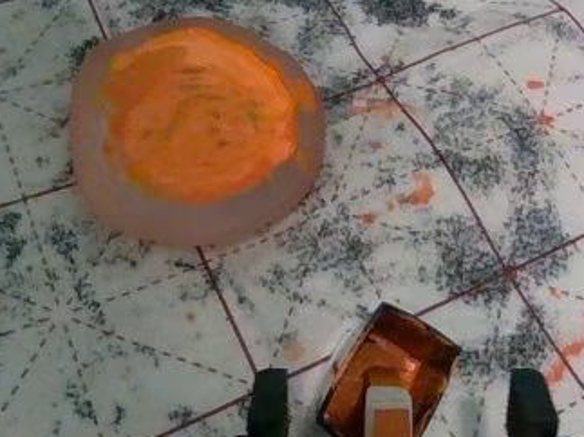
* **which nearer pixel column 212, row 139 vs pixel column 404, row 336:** Pixel column 404, row 336.
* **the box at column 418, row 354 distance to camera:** 8 in.
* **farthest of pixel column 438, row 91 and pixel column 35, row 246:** Pixel column 438, row 91.
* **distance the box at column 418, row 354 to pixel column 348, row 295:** 2 in.
